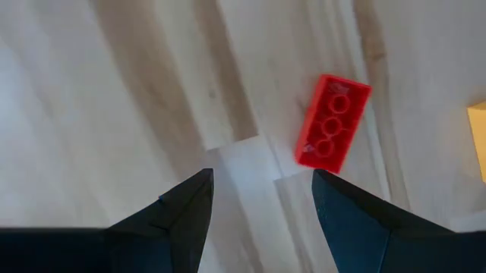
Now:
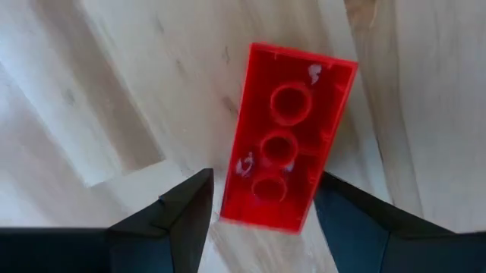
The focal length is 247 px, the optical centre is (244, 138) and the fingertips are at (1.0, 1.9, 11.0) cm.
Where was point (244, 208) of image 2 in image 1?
[310, 159]
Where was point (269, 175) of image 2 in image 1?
[325, 140]
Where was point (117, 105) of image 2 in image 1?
[238, 101]
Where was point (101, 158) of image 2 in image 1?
[220, 132]
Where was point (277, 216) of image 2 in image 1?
[327, 163]
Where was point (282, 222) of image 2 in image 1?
[329, 166]
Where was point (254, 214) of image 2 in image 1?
[315, 162]
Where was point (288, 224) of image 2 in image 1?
[332, 168]
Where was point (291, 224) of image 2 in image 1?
[334, 168]
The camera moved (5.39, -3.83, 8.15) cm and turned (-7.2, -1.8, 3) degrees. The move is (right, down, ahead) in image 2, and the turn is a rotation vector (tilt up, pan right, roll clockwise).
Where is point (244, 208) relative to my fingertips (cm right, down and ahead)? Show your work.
In image 1: (310, 159)
Lens distortion: small
Corrected for the turn = (310, 159) rotated by (7.2, 1.8, -3) degrees = (318, 124)
Shift in y = 124 - 208 = -84 px
Pixels from centre = 124 - 138 = -14 px
Depth = (focal length * move down - pixels from centre * move ahead) / shift = (247 * (-3.83) - (-14) * 8.15) / (-84) = (-946.01 - (-114.1)) / (-84) = -831.91 / (-84) = 9.9 cm
Right of the camera = (x - centre x) * depth / focal length = (244 - 244) * 9.9 / 247 = 0.0 cm
Down from the camera = (y - centre y) * depth / focal length = (208 - 138) * 9.9 / 247 = 2.8 cm
Offset = (right, down, depth) - fingertips = (0.0, 2.8, 9.9) - (1.0, 1.9, 11.0) = (-1.0, 0.9, -1.1) cm
Would the fingertips close on that exact spot? yes
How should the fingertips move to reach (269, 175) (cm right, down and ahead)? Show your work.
In image 1: (325, 140)
Lens distortion: small
Corrected for the turn = (325, 140) rotated by (7.2, 1.8, -3) degrees = (334, 104)
Shift in y = 104 - 175 = -71 px
Pixels from centre = 104 - 138 = -34 px
Depth = (focal length * move down - pixels from centre * move ahead) / shift = (247 * (-3.83) - (-34) * 8.15) / (-71) = (-946.01 - (-277.1)) / (-71) = -668.91 / (-71) = 9.4 cm
Right of the camera = (x - centre x) * depth / focal length = (269 - 244) * 9.4 / 247 = 1.0 cm
Down from the camera = (y - centre y) * depth / focal length = (175 - 138) * 9.4 / 247 = 1.4 cm
Offset = (right, down, depth) - fingertips = (1.0, 1.4, 9.4) - (1.0, 1.9, 11.0) = (0.0, -0.5, -1.6) cm
Would the fingertips close on that exact spot? yes
